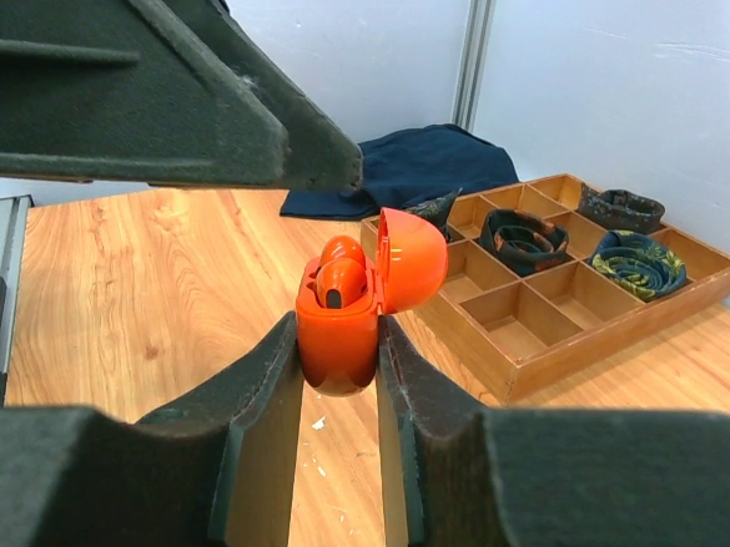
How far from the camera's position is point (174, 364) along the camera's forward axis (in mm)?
436

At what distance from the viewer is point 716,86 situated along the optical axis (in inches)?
20.84

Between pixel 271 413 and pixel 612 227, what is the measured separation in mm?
584

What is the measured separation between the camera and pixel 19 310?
0.48 m

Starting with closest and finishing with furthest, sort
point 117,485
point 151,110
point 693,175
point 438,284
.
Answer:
point 117,485
point 151,110
point 438,284
point 693,175

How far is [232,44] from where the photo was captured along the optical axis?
0.14m

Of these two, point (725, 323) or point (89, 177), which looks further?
point (725, 323)

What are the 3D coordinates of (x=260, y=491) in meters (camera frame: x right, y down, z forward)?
(-0.017, 0.036, 0.080)

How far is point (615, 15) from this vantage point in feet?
2.01

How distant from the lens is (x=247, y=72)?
144mm

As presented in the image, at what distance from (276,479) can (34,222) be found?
2.204 feet

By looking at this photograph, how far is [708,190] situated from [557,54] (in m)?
0.29

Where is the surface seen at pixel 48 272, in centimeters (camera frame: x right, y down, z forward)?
(-35.2, -0.1, 53.3)

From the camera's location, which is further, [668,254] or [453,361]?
[668,254]

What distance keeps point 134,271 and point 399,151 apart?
1.507ft

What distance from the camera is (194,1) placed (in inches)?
5.74

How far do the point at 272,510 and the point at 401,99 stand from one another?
0.84 metres

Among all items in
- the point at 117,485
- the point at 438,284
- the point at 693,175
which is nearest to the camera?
the point at 117,485

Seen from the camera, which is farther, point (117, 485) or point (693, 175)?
point (693, 175)

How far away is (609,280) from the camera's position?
1.614ft

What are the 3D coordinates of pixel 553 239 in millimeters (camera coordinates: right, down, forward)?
(206, -37, 529)

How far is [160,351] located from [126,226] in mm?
249

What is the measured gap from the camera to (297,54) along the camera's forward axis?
72.7 cm
